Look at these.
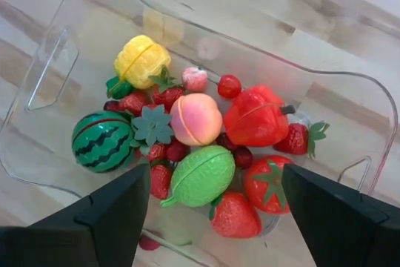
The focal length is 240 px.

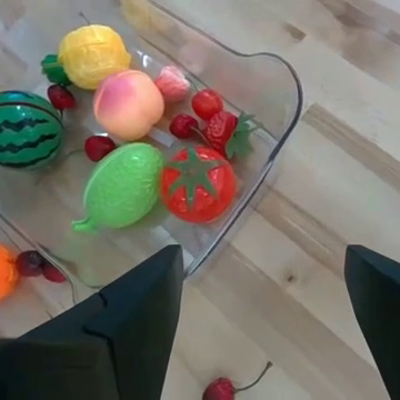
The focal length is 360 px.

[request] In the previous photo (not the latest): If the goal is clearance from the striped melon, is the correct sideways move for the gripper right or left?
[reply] Right
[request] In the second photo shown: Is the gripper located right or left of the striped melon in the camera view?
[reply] Right
